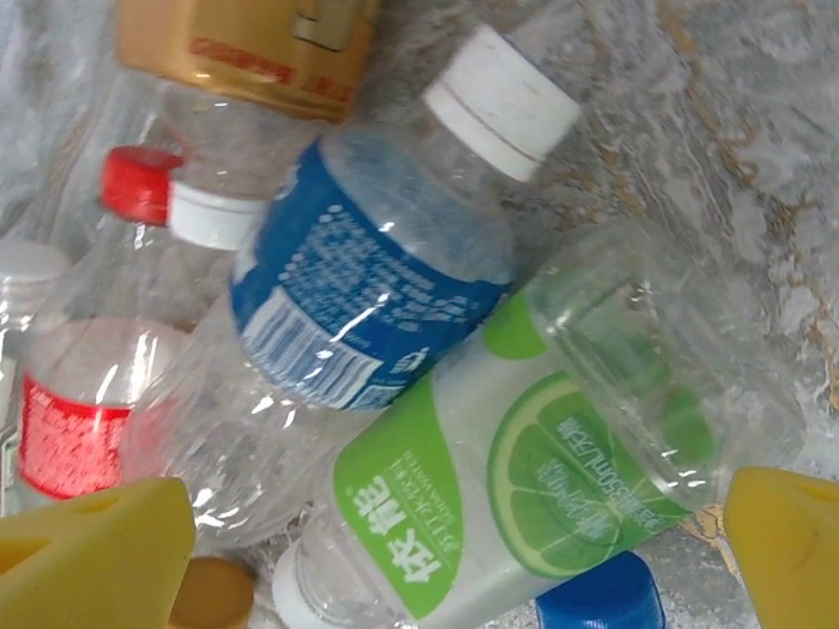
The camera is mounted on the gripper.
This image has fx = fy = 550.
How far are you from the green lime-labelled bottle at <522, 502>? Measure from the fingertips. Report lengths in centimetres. 2.3 cm
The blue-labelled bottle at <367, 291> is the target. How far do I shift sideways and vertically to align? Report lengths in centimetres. Left: 1.9 cm; up: 2.3 cm
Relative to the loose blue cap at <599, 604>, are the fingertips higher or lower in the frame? Higher
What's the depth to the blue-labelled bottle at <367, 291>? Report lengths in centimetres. 11.6 cm
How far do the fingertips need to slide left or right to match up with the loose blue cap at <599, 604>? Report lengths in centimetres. Right: 3.2 cm
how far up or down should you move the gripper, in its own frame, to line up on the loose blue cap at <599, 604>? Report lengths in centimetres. Down: 4.5 cm
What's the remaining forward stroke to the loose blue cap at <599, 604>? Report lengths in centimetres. 1.2 cm
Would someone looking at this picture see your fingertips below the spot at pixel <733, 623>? No
